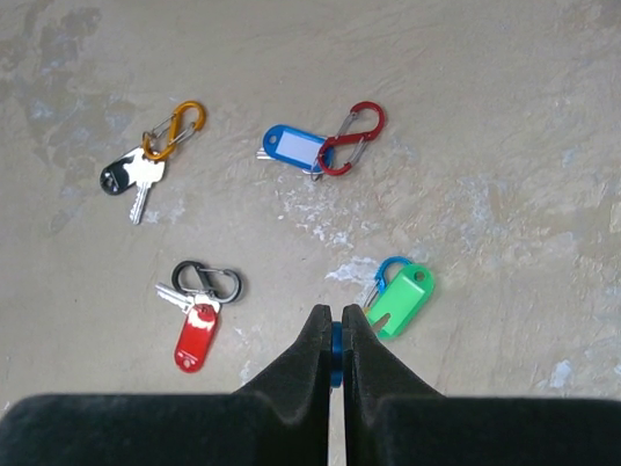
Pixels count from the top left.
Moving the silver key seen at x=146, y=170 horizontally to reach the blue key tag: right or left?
Right

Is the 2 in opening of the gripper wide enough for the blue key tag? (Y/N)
Y

